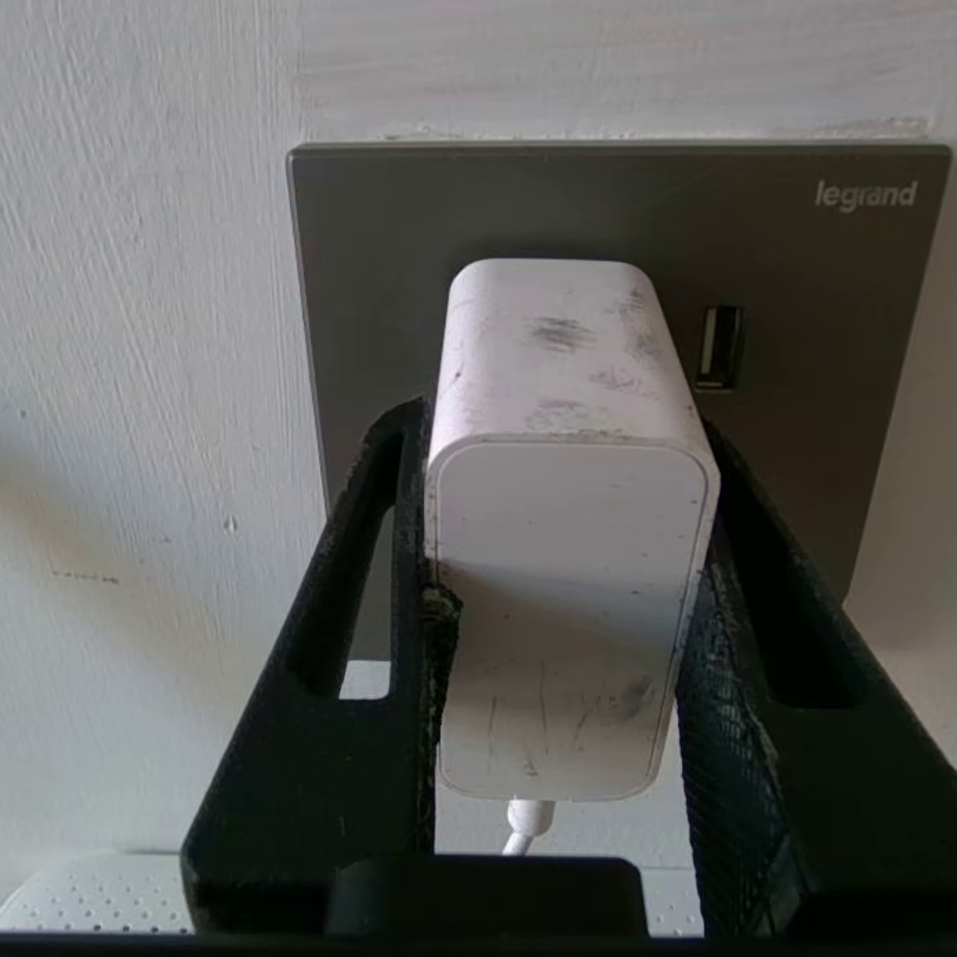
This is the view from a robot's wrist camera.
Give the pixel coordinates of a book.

This image doesn't seem to have a book in it.

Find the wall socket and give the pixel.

column 823, row 281

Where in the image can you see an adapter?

column 564, row 515

